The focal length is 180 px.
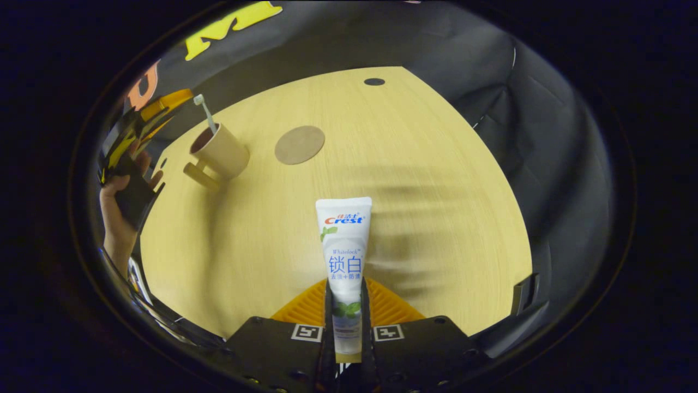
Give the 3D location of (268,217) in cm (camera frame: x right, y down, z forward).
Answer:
(-12.0, 2.7, 23.4)

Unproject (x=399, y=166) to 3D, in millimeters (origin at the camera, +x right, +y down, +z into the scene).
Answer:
(72, -58, 244)

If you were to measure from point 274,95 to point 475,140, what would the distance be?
0.53 metres

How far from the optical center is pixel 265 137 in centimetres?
30.8

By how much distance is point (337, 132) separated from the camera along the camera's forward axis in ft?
0.94

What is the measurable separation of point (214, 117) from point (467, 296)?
2.746 ft

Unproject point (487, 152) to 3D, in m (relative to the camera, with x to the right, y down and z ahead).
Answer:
(0.251, -0.101, 0.237)

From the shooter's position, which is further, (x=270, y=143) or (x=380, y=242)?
(x=270, y=143)

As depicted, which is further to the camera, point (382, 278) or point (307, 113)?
point (307, 113)

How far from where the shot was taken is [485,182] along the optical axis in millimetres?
218

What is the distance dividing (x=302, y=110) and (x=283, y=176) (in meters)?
0.20

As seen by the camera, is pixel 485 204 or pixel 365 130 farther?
pixel 365 130

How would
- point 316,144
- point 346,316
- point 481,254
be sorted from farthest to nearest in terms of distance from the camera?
point 316,144 → point 481,254 → point 346,316

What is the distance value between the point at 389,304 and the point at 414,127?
0.30m

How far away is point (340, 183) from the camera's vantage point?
0.793ft

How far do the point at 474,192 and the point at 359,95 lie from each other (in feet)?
1.08

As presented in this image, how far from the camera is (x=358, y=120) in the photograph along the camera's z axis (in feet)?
0.96

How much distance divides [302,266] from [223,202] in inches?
7.86

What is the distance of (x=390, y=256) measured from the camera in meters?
0.20

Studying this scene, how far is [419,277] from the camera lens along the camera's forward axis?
18.1 centimetres

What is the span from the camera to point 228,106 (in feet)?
1.35

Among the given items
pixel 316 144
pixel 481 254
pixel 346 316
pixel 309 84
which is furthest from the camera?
pixel 309 84

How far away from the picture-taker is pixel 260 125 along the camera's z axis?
1.091ft
